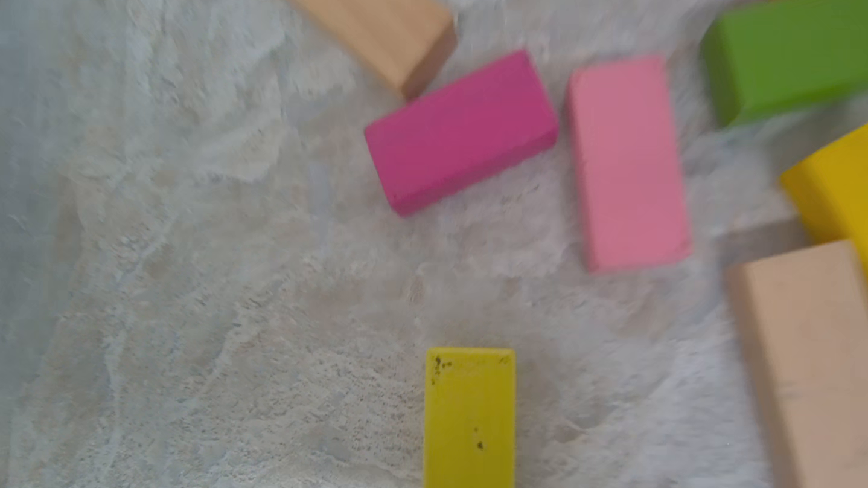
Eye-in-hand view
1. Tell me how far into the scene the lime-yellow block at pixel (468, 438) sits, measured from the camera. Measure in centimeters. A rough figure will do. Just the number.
12
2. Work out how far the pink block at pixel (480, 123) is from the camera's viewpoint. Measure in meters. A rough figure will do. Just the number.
0.13
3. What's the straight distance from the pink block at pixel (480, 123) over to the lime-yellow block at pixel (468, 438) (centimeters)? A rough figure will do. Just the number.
9
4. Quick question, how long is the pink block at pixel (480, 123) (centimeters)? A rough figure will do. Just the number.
6
